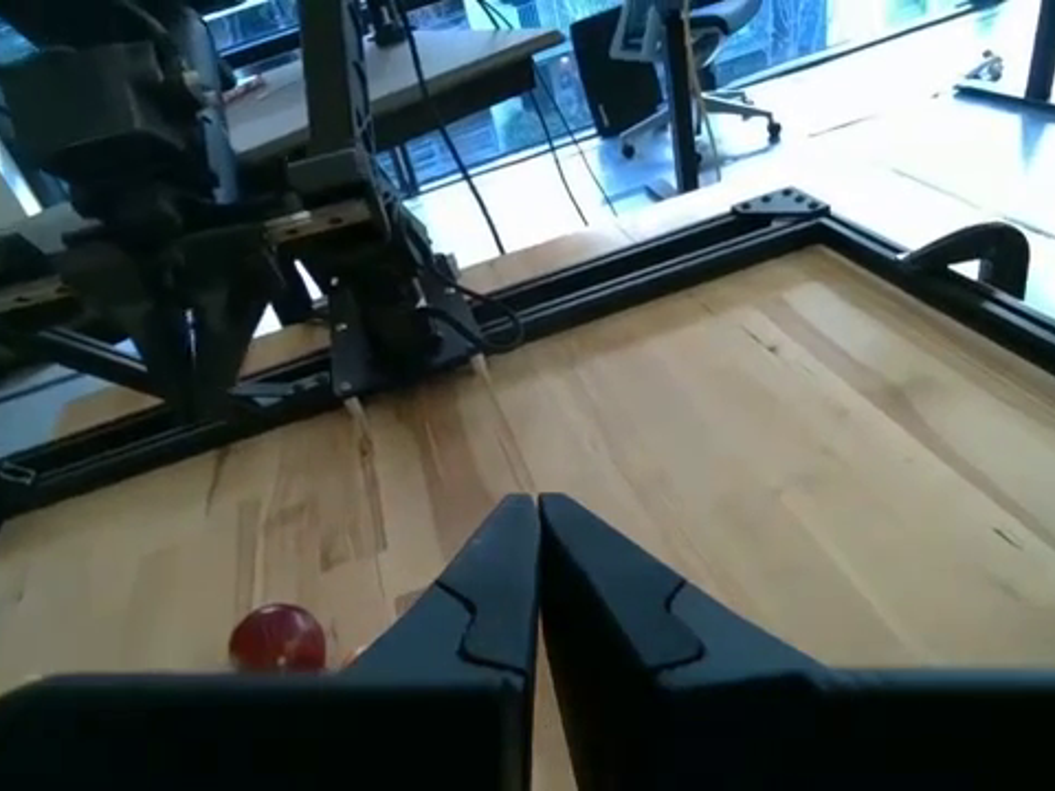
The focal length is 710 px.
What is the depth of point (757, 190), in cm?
69.2
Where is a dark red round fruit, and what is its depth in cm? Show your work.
Pixel: (280, 638)
Edge pixels: (231, 638), (324, 638)
Size in pixels = 324 - 231 = 93 px
Real size ≈ 4.6 cm
Distance = focal length * real size / size in pixels = 710 * 4.6 / 93 = 35.1 cm
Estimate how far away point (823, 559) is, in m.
0.354
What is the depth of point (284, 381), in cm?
63.1
